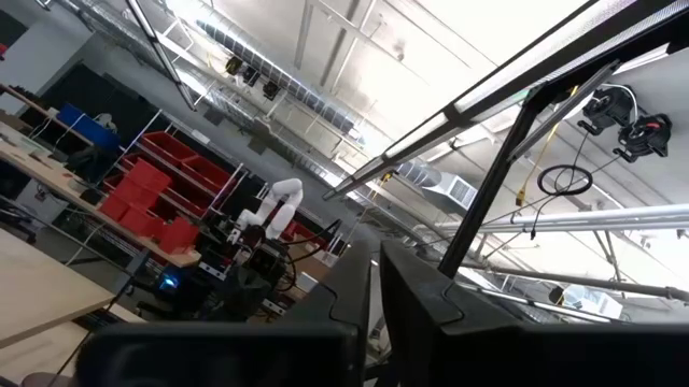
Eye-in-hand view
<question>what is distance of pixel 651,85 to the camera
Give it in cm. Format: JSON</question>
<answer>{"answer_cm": 173}</answer>
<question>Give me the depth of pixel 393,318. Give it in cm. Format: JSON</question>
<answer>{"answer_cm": 9}</answer>
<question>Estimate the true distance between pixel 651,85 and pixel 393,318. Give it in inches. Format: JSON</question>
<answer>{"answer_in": 91}</answer>
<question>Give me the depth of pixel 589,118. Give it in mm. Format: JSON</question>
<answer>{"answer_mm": 1911}</answer>
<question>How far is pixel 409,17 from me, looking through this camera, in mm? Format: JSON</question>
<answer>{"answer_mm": 2177}</answer>
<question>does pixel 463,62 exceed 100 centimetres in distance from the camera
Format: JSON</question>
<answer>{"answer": true}</answer>
